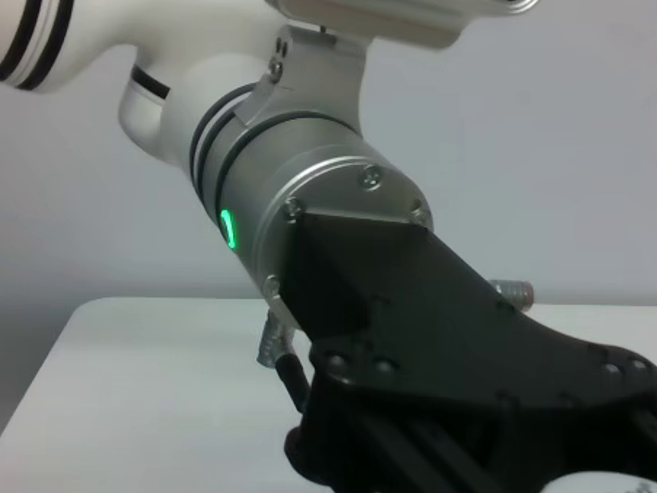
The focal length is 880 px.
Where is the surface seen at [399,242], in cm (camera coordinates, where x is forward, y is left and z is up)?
(23.7, -1.9, 0.1)

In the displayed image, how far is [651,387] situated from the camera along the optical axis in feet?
0.604

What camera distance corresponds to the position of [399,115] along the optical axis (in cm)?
66.8

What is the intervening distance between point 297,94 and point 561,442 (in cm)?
14.3

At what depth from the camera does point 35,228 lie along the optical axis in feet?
2.312

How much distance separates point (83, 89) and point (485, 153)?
0.303m

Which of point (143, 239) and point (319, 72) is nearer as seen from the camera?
point (319, 72)

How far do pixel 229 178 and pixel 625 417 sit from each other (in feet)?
0.465

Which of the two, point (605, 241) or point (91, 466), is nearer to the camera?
point (91, 466)

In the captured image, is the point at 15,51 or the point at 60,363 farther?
the point at 60,363

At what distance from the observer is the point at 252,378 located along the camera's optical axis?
60.8cm

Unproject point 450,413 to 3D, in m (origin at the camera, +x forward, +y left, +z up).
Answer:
(0.172, -0.024, -0.033)

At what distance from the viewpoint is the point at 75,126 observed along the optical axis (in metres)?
0.670

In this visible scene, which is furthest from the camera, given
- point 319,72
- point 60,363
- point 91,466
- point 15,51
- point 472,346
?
point 60,363

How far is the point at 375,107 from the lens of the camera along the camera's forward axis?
66.5cm

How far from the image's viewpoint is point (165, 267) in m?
0.721

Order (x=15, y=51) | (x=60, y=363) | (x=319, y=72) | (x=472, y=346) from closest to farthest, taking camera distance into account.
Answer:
(x=472, y=346)
(x=319, y=72)
(x=15, y=51)
(x=60, y=363)

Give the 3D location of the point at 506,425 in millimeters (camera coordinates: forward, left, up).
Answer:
(171, -35, -35)

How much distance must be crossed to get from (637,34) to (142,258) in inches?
16.32

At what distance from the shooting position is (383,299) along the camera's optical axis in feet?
0.672

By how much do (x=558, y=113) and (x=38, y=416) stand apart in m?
0.426

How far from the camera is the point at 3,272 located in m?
0.721

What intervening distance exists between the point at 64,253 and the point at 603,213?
0.431m
